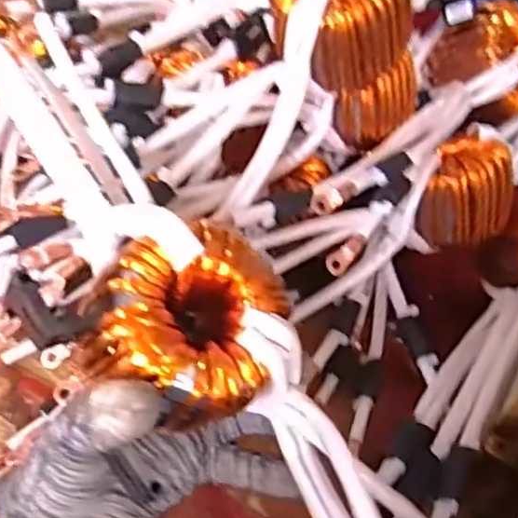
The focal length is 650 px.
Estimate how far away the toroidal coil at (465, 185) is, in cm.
44.3
